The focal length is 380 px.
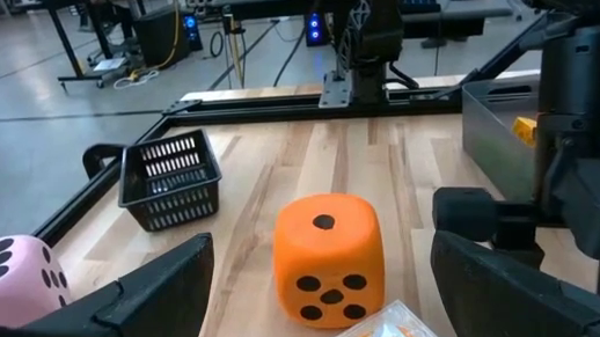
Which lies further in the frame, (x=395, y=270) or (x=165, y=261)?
(x=395, y=270)

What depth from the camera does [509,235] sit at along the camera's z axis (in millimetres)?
259

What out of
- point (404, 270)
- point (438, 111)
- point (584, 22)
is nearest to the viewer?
point (584, 22)

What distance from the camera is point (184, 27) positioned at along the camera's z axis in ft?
15.52

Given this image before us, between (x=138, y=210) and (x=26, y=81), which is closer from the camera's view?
(x=138, y=210)

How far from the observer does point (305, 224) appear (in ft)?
0.94

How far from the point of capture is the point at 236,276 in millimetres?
356

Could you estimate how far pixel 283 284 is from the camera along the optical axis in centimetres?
27.2

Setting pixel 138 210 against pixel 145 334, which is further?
pixel 138 210

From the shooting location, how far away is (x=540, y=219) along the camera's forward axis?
25.8 cm

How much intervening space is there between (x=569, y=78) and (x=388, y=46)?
0.35 meters

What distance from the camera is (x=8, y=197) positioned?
2303mm

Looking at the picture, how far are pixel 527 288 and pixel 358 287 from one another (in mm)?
207

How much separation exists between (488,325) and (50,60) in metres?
6.33

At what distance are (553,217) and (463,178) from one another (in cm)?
20.0

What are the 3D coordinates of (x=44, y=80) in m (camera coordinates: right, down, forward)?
(-3.133, -1.079, 4.523)

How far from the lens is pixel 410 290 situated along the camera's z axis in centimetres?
31.9

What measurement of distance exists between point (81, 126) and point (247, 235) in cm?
334.8

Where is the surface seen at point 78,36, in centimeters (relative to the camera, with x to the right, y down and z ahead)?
(-315.4, -187.6, 527.9)

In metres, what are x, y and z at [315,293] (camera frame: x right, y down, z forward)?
(0.011, 0.092, 0.273)

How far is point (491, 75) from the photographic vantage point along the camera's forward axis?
1.858 feet

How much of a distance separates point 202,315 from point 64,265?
387 millimetres

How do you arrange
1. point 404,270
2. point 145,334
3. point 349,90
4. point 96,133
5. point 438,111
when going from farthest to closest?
1. point 96,133
2. point 349,90
3. point 438,111
4. point 404,270
5. point 145,334
